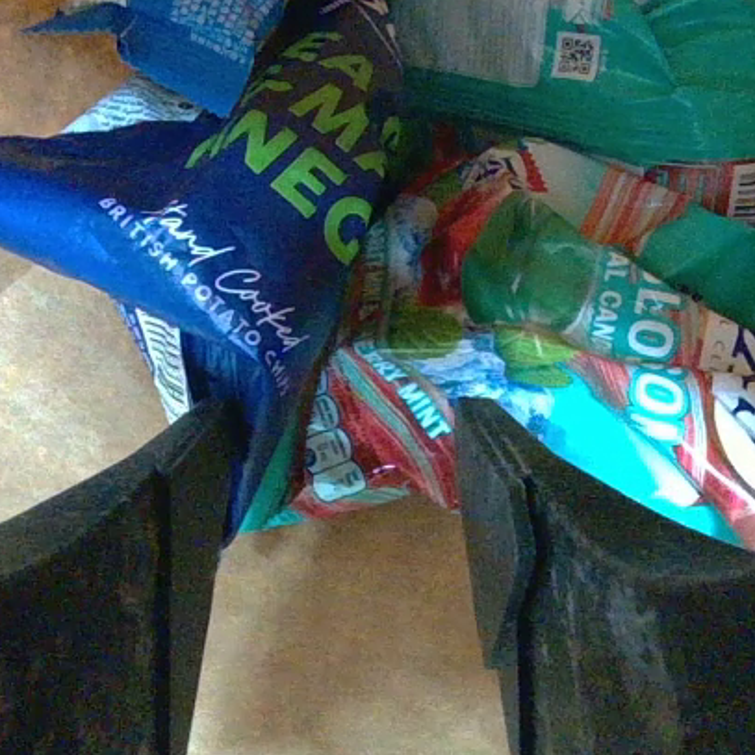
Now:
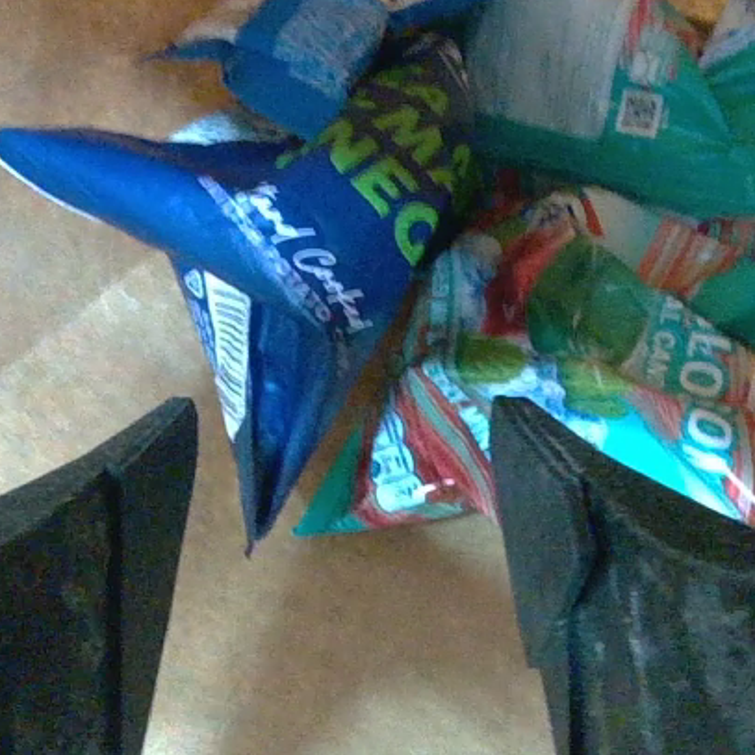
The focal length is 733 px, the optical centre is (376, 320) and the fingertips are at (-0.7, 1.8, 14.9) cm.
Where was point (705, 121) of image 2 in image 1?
[646, 61]
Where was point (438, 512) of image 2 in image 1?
[380, 498]
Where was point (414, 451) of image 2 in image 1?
[351, 435]
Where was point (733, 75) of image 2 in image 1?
[673, 9]
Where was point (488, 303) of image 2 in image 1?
[424, 270]
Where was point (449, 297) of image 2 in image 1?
[384, 267]
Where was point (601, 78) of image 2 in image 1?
[534, 20]
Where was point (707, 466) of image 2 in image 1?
[657, 434]
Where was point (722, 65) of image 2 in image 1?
out of view
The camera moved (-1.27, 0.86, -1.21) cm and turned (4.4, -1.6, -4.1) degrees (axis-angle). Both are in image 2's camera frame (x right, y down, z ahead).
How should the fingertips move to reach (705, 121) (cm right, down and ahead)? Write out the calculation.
Match in image 1: (646, 61)
Lens distortion: small
Without the rotation = (646, 61) rotated by (-4.4, 1.6, 4.1) degrees = (679, 141)
Parallax in x = 679 - 705 = -26 px
Pixels from centre = 679 - 376 = 303 px
Depth = (focal length * move right - pixels from centre * move ahead) / parallax = (733 * (-1.27) - 303 * (-1.21)) / (-26) = (-930.91 - (-366.63)) / (-26) = -564.28 / (-26) = 21.7 cm
Right of the camera ~ 9.9 cm
Down from the camera ~ -6.0 cm
From the fingertips = (right, down, depth) - fingertips = (9.9, -6.0, 21.7) - (-0.7, 1.8, 14.9) = (10.6, -7.8, 6.8) cm
Would the fingertips close on that exact spot? no
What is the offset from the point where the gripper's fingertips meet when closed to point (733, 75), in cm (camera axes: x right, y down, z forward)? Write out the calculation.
Match in image 1: (673, 9)
Lens distortion: small
Without the rotation = (673, 9) rotated by (-4.4, 1.6, 4.1) degrees = (708, 92)
Parallax in x = 708 - 733 = -25 px
Pixels from centre = 708 - 376 = 332 px
Depth = (focal length * move right - pixels from centre * move ahead) / parallax = (733 * (-1.27) - 332 * (-1.21)) / (-25) = (-930.91 - (-401.72)) / (-25) = -529.19 / (-25) = 21.2 cm
Right of the camera ~ 10.5 cm
Down from the camera ~ -7.2 cm
From the fingertips = (right, down, depth) - fingertips = (10.5, -7.2, 21.2) - (-0.7, 1.8, 14.9) = (11.2, -9.0, 6.3) cm
Would the fingertips close on that exact spot? no
